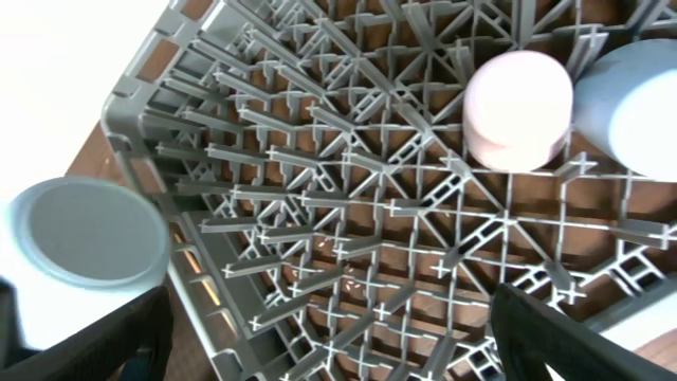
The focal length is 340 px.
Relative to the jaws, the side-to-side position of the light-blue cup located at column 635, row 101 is 15.2 cm to the right.
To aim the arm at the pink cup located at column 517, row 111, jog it 10.5 cm to the right and 3.0 cm up.
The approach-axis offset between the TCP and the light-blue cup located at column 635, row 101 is 10.5 cm.
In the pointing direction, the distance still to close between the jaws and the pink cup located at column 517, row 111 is 12.7 cm.
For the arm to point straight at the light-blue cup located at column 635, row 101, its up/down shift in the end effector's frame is 4.0 cm up.
